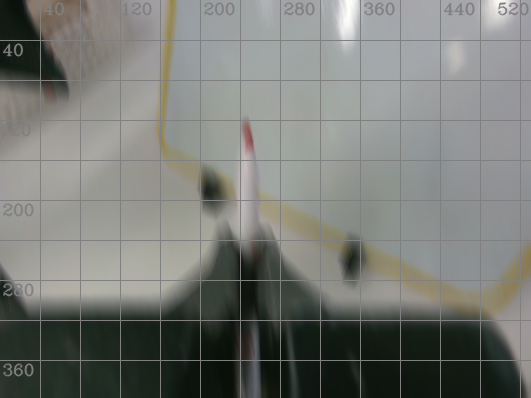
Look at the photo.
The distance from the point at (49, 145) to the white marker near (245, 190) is 43.2 cm.
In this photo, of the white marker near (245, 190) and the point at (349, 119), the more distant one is the point at (349, 119).
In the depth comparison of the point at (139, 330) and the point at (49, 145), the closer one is the point at (139, 330).
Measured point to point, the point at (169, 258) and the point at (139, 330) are 34.4 cm apart.
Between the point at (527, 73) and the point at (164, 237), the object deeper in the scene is the point at (164, 237).
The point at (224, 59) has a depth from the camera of 31.6 cm.
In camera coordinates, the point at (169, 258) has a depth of 36.2 cm.
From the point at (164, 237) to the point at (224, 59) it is 18.7 cm.
